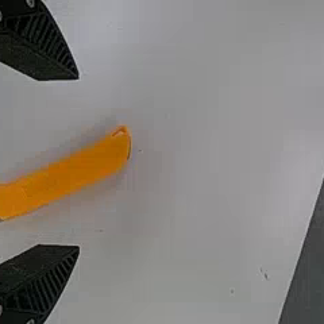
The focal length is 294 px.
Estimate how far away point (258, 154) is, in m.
0.361
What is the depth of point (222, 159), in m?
0.338
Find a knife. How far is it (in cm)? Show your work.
Pixel: (62, 177)
Edge pixels: (37, 170), (52, 202)
Apparent size = √((52 − 37)² + (202 − 170)²) = 35 px
True size ≈ 2.9 cm
Distance = focal length × true size ÷ apparent size = 294 × 2.9 ÷ 35 = 24.4 cm
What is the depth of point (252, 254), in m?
0.322
